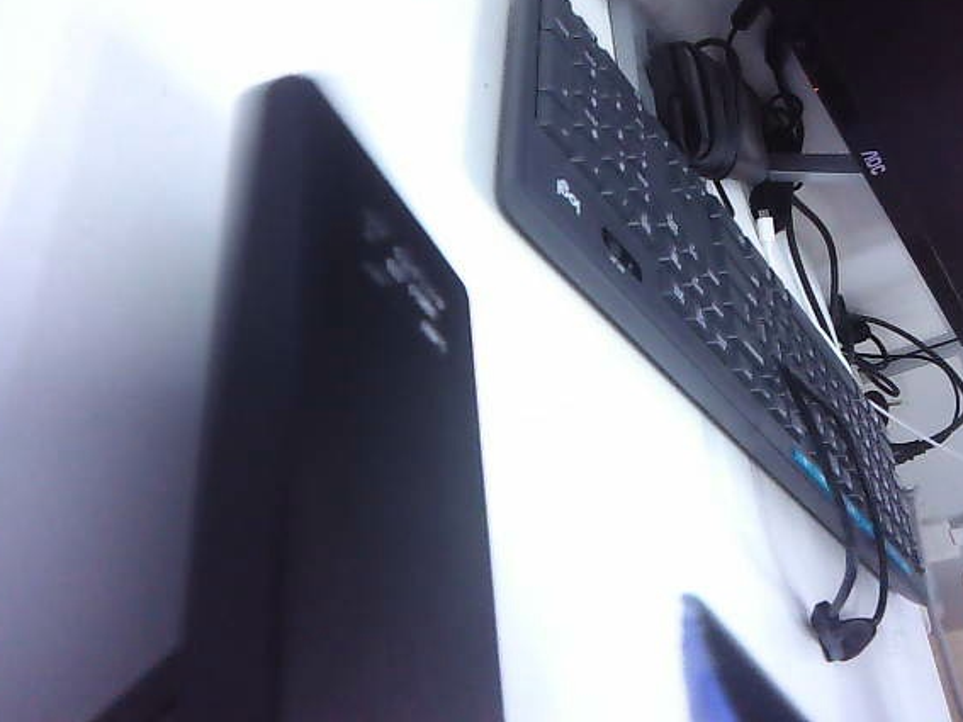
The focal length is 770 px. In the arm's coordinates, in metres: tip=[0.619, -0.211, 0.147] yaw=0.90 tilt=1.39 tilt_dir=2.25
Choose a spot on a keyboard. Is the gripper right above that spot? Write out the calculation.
Keyboard: at (596, 186)
Going straight down, the gripper lands at: (204, 706)
Offset right in the picture ≈ 0.074 m
Offset up in the picture ≈ 0.191 m
Picture right, in the arm's axes = (cos(yaw), sin(yaw)) = (cos(0.90), sin(0.90)) = (0.622, 0.783)
Picture up, in the arm's axes = (-sin(yaw), cos(yaw)) = (-0.783, 0.622)
Move = offset right × picture right + offset up × picture up = 0.074 × (0.622, 0.783) + 0.191 × (-0.783, 0.622) = (-0.104, 0.177) m
New position = tip + move = (0.619, -0.211) + (-0.104, 0.177) = (0.515, -0.034) m
Length of the move = √((-0.104)² + 0.177²) = 0.205 m
Lined up (within 0.02 m)? 0.205 ≥ 0.02, so no
